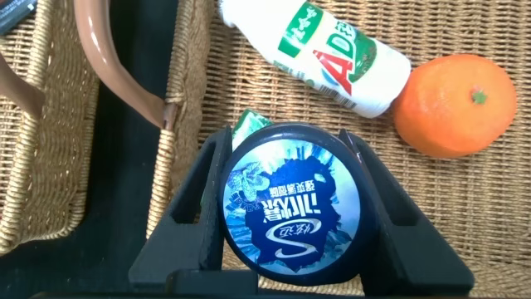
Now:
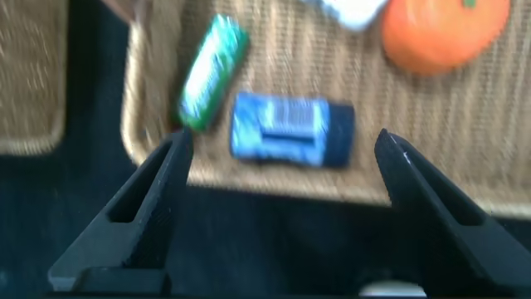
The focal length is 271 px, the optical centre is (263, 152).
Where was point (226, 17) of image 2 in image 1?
[245, 105]
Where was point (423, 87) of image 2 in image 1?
[439, 169]
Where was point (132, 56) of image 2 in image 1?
[161, 155]
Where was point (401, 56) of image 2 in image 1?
[416, 142]
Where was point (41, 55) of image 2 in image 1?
[70, 147]
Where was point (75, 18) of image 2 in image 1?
[103, 108]
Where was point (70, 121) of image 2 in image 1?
[90, 206]
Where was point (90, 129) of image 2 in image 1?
[108, 213]
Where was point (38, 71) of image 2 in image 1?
[66, 163]
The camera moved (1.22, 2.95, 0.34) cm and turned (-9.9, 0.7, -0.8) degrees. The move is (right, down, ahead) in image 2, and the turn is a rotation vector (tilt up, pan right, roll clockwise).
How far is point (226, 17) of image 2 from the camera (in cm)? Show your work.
In image 1: (245, 105)
Lens distortion: small
Corrected for the turn = (245, 105) rotated by (9.9, -0.7, 0.8) degrees = (242, 54)
Shift in y = 54 - 17 = 37 px
Pixels from centre = 54 - 152 = -98 px
Depth = (focal length * move down - pixels from centre * move ahead) / shift = (271 * 2.95 - (-98) * 0.34) / 37 = (799.45 - (-33.32)) / 37 = 832.77 / 37 = 22.5 cm
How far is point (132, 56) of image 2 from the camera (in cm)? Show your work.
In image 1: (161, 155)
Lens distortion: small
Corrected for the turn = (161, 155) rotated by (9.9, -0.7, 0.8) degrees = (156, 106)
Shift in y = 106 - 56 = 50 px
Pixels from centre = 106 - 152 = -46 px
Depth = (focal length * move down - pixels from centre * move ahead) / shift = (271 * 2.95 - (-46) * 0.34) / 50 = (799.45 - (-15.64)) / 50 = 815.09 / 50 = 16.3 cm
